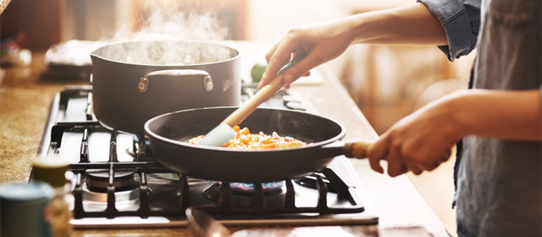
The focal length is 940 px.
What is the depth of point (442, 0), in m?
1.483
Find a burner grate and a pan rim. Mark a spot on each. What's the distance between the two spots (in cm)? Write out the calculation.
Burner grate: at (179, 181), depth ≈ 144.1 cm
Pan rim: at (244, 151), depth ≈ 127.1 cm
Offset across the image ≈ 11.6 cm
Depth offset = 144.1 - 127.1 = 17.0 cm
Straight-line distance = √(offset across the image² + depth offset²) = √(11.6² + 17.0²) = 20.6 cm
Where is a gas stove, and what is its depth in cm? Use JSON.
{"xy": [168, 194], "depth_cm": 138.7}
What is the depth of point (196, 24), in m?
1.903
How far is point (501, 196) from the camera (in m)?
1.283
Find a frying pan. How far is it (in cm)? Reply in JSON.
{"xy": [248, 160], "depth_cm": 127.8}
